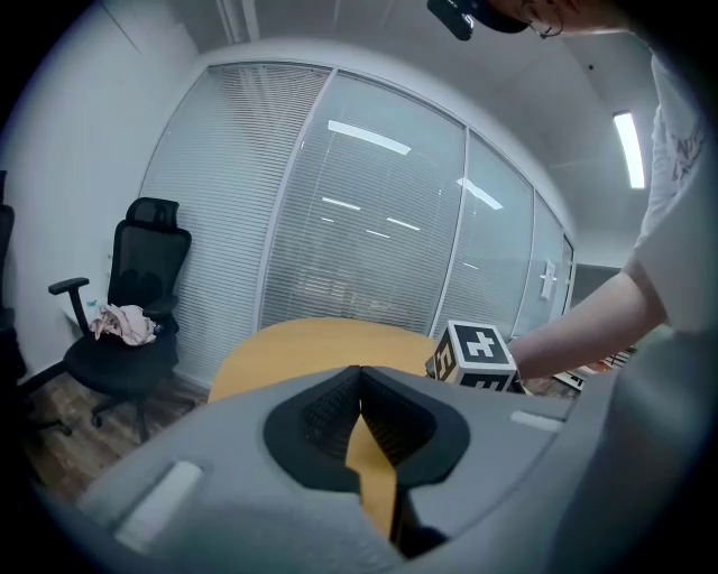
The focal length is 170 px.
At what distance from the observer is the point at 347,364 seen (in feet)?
1.505

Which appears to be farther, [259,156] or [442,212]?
[442,212]

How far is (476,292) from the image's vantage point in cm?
115.0

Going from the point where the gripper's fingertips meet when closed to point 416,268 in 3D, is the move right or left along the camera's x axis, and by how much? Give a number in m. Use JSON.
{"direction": "right", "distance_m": 0.349}

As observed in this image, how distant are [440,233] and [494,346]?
104.3 centimetres

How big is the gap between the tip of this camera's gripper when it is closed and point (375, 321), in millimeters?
923

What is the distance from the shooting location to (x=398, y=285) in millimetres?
1013

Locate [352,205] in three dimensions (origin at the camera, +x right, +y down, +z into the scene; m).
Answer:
(-0.037, -0.434, 0.897)

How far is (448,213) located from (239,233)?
4.208 ft

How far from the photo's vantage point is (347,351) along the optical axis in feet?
1.768

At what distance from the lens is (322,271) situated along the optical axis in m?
0.913

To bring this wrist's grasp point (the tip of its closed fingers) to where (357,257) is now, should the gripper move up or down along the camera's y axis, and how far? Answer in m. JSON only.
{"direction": "up", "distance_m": 0.199}

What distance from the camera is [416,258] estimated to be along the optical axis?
3.327 ft

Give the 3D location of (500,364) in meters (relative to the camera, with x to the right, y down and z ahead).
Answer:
(0.133, 0.077, 0.122)

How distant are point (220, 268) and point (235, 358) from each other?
70.5cm

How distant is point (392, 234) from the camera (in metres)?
0.962

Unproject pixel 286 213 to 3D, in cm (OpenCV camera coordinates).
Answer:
(-39.1, -37.5, 83.3)

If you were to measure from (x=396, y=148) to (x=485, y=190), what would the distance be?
0.791m

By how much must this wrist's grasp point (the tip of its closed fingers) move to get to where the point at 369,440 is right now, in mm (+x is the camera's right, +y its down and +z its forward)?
(9, 211, 114)

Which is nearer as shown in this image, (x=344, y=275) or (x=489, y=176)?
(x=344, y=275)

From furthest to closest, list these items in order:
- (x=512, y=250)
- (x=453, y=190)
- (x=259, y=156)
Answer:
(x=512, y=250), (x=453, y=190), (x=259, y=156)

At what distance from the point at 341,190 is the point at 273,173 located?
0.394 m

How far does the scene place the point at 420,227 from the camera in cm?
99.2

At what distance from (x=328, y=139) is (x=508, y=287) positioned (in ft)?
5.998

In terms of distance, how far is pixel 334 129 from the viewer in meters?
0.805

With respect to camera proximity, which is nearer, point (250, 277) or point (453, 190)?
point (250, 277)

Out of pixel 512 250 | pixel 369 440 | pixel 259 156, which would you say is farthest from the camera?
pixel 512 250
